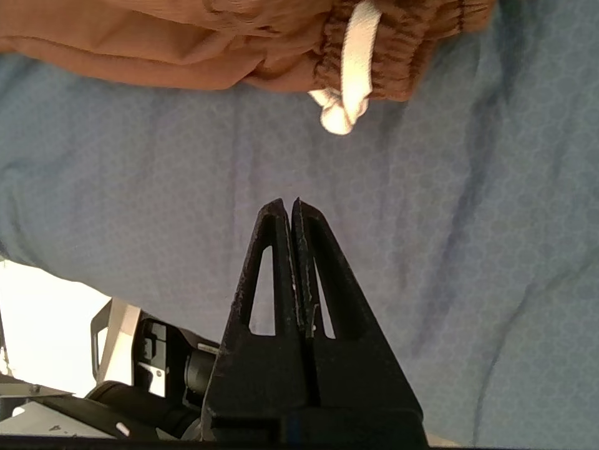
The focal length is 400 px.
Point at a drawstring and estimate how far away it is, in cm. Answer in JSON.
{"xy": [344, 104], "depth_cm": 17.0}
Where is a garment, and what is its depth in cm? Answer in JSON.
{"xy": [192, 44], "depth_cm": 20.4}
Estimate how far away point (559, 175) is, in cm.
16.0
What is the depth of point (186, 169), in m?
0.250
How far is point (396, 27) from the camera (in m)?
0.148
